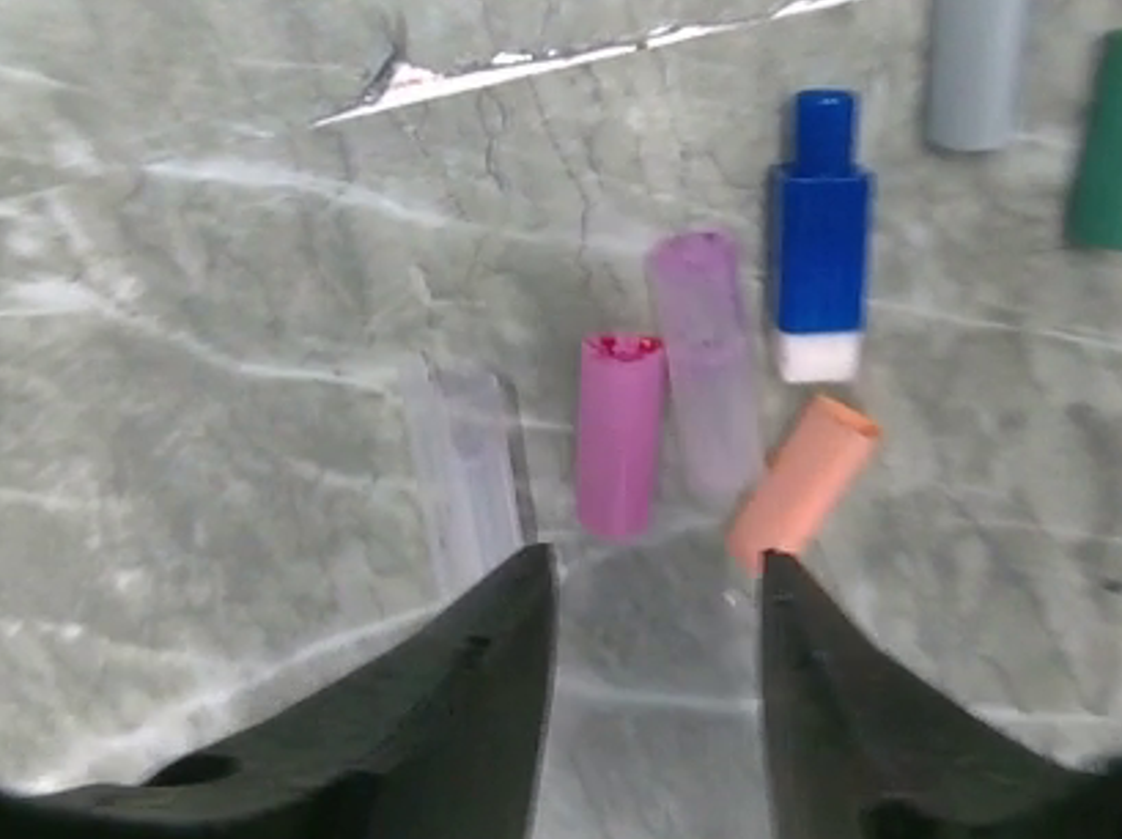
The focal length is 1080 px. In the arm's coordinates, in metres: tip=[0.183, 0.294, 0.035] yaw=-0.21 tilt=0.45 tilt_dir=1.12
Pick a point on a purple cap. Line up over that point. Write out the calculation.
Purple cap: at (624, 363)
Going straight down, the gripper lands at: (640, 499)
Error right in the image: about -0.002 m
Error up in the image: about 0.023 m
Image right, in the arm's axes = (cos(yaw), sin(yaw)) = (cos(-0.21), sin(-0.21)) = (0.978, -0.208)
Image up, in the arm's axes = (-sin(yaw), cos(yaw)) = (0.208, 0.978)
Move = error right * image right + error up * image up = -0.002 * (0.978, -0.208) + 0.023 * (0.208, 0.978) = (0.003, 0.023) m
New position = tip + move = (0.183, 0.294) + (0.003, 0.023) = (0.186, 0.317) m
Length of the move = sqrt(0.003^2 + 0.023^2) = 0.023 m
Lined up before the move (within 0.02 m)? 0.023 >= 0.02, so no
